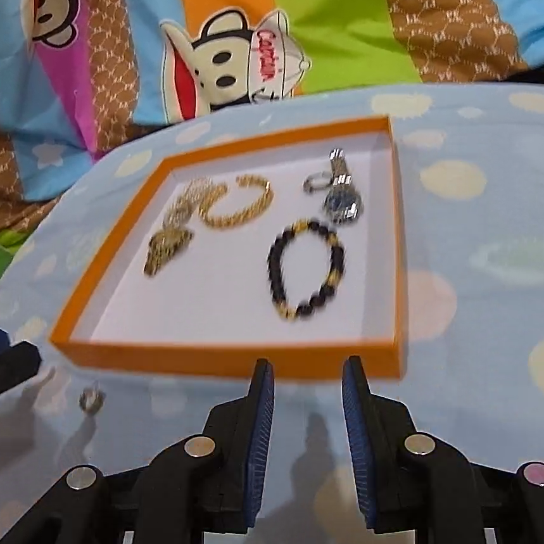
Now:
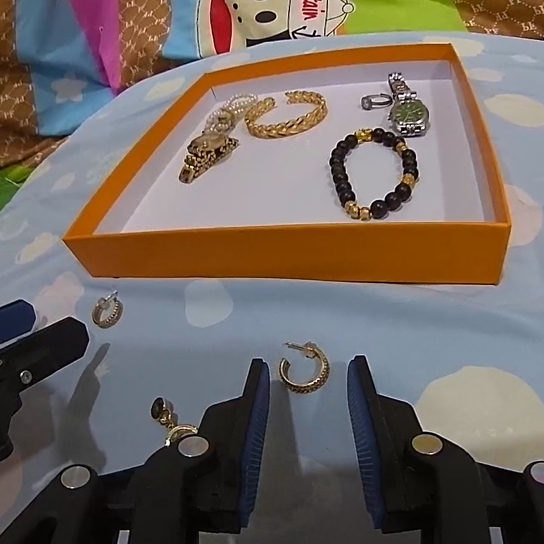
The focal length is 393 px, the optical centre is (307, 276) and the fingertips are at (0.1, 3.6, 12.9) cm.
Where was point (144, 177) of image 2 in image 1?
[113, 272]
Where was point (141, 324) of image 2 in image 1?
[119, 412]
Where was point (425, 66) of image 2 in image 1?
[366, 140]
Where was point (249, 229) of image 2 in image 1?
[187, 348]
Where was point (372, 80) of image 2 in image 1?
[317, 157]
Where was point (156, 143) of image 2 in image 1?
[124, 235]
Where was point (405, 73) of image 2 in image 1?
[346, 148]
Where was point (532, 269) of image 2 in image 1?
[439, 362]
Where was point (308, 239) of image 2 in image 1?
[238, 353]
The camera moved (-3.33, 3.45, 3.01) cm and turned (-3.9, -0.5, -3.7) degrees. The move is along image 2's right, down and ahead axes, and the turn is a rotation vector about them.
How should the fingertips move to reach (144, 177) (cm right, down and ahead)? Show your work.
Same point in image 1: (113, 272)
Lens distortion: too large to triangulate
Depth by eye ≈ 23.8 cm
Right of the camera ≈ -10.8 cm
Down from the camera ≈ -6.5 cm
From the fingertips = (right, down, depth) − fingertips = (-10.8, -6.5, 23.8) − (0.1, 3.6, 12.9) = (-10.9, -10.1, 10.9) cm
Is that point where the fingertips would close? no
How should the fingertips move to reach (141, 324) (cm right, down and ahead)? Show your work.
Same point in image 1: (119, 412)
Lens distortion: too large to triangulate
Depth by eye ≈ 17.0 cm
Right of the camera ≈ -7.7 cm
Down from the camera ≈ 2.3 cm
From the fingertips = (right, down, depth) − fingertips = (-7.7, 2.3, 17.0) − (0.1, 3.6, 12.9) = (-7.8, -1.3, 4.1) cm
Is that point where the fingertips would close? no
